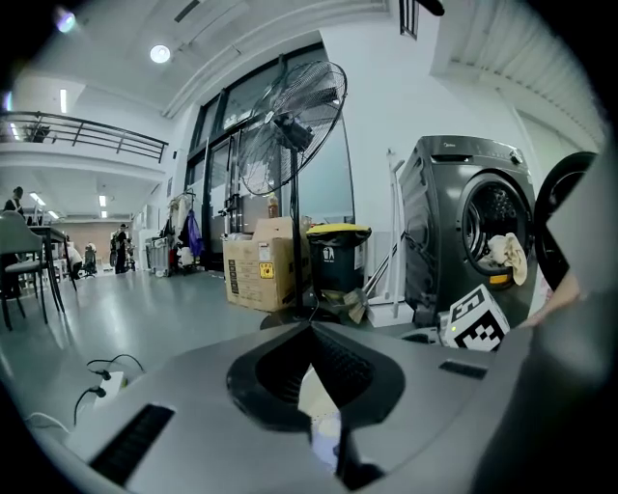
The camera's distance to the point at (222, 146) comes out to 2.27 m.
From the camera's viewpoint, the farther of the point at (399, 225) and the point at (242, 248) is the point at (242, 248).
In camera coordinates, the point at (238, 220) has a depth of 2.17 m.
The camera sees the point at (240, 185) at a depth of 2.12 m.
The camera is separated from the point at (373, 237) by 1.17 m.
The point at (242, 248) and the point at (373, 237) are 1.02 m apart.
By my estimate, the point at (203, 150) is 2.50 m from the camera.
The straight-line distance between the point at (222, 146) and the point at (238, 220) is 1.67 m.
